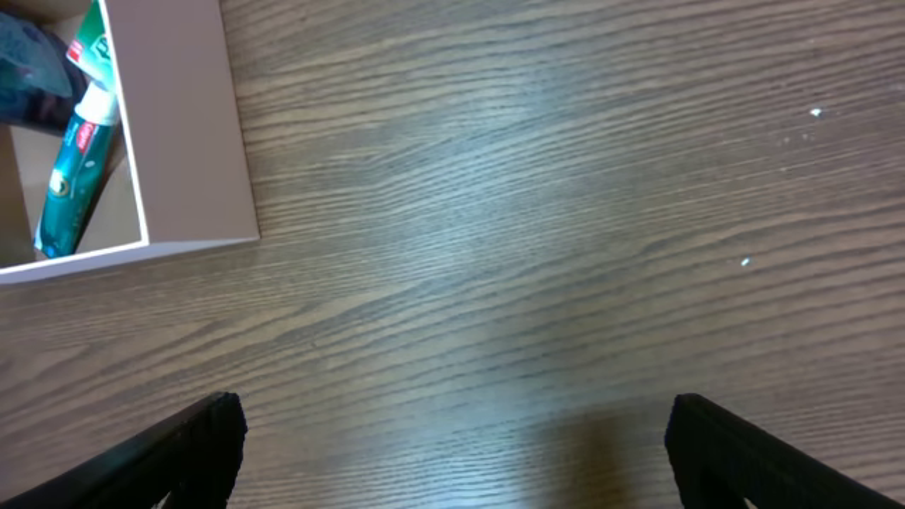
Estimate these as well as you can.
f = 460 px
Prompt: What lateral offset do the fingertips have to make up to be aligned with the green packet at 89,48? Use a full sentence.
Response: To be in line with the green packet at 89,48, the fingertips should slide 9.3 in to the left.

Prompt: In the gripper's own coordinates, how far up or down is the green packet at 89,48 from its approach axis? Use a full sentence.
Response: In gripper coordinates, the vertical delta from the gripper's pointing axis to the green packet at 89,48 is 2.7 in up.

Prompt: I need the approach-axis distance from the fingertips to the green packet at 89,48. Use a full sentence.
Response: Looking down the gripper's axis, the fingertips are behind the green packet at 89,48 by 9.9 in.

